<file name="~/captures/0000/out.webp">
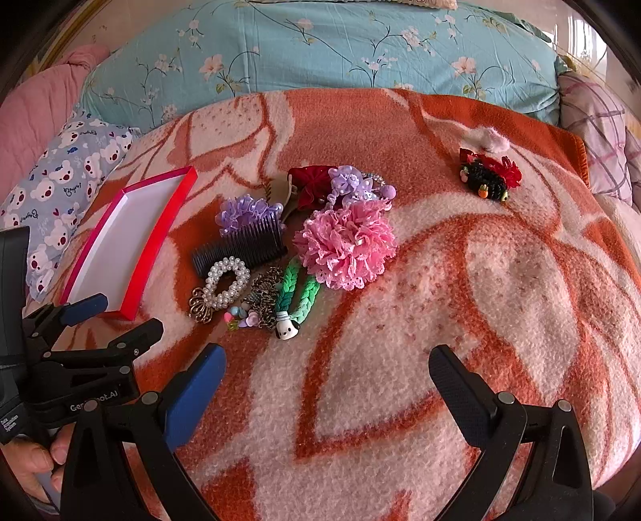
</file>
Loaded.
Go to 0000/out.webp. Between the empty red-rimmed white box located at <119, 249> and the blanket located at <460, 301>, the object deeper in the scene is the empty red-rimmed white box.
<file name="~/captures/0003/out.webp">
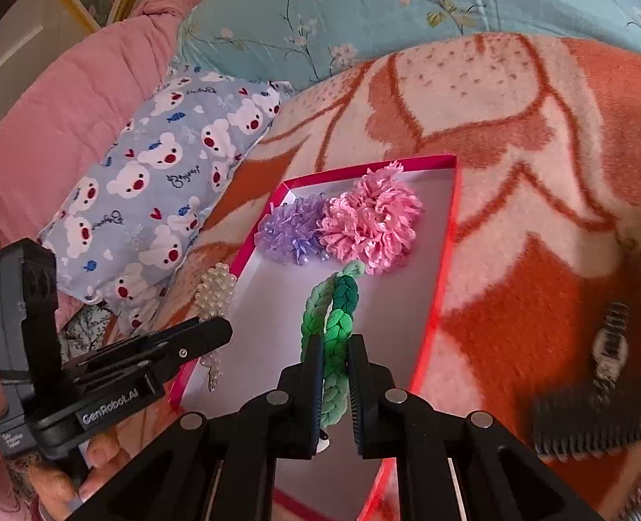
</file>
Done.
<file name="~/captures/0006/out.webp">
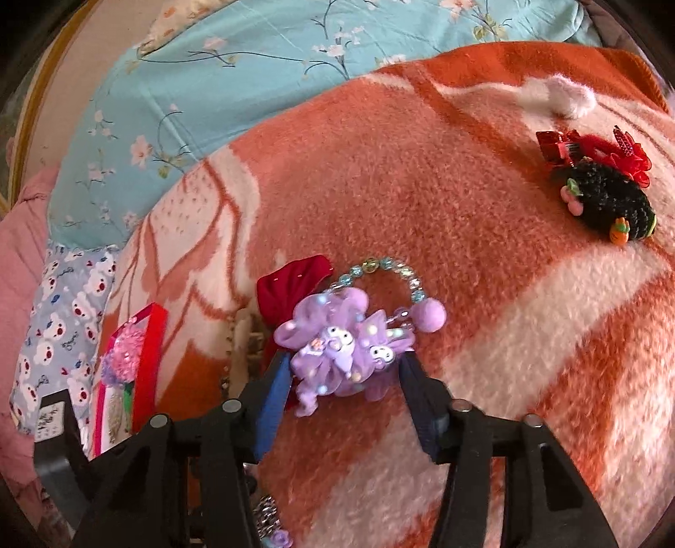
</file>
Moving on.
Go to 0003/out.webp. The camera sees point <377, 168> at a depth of 0.26 metres.
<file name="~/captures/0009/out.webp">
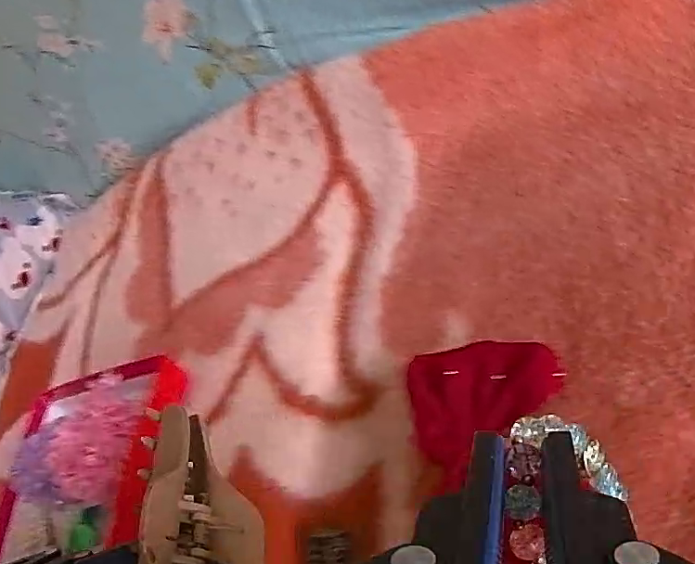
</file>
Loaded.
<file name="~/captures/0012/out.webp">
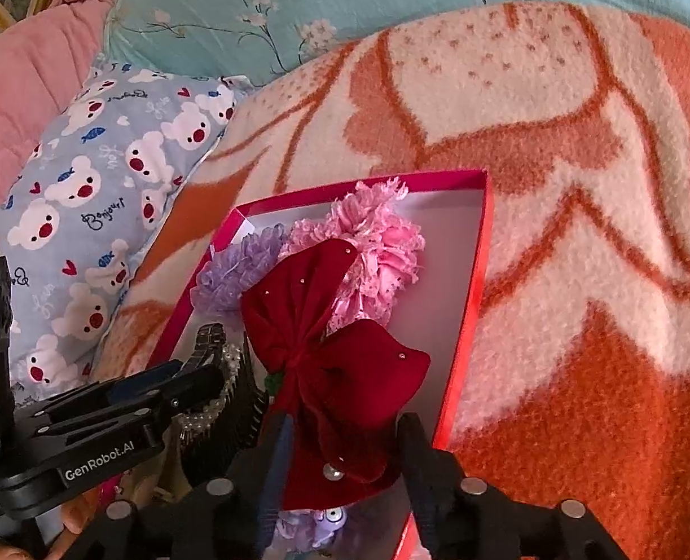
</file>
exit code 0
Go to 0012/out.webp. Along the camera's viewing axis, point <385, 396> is 0.11 metres out.
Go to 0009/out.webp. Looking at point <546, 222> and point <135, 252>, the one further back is point <135, 252>.
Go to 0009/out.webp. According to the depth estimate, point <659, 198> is 0.23 metres from the camera.
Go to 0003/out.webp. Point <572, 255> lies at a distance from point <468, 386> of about 0.13 metres.
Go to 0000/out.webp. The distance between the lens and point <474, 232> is 0.23 metres.
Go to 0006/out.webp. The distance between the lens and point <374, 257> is 0.17 metres.
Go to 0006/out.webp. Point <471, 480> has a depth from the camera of 0.04 metres.
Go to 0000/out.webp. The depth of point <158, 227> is 0.29 metres.
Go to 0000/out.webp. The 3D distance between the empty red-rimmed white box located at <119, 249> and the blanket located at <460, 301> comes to 0.48 metres.
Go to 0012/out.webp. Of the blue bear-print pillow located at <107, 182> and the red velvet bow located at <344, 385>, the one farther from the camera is the blue bear-print pillow.
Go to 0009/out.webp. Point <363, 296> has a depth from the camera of 0.35 metres.
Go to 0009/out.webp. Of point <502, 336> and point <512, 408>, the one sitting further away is point <502, 336>.
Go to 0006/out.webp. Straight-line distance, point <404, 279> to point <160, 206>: 0.46 metres.
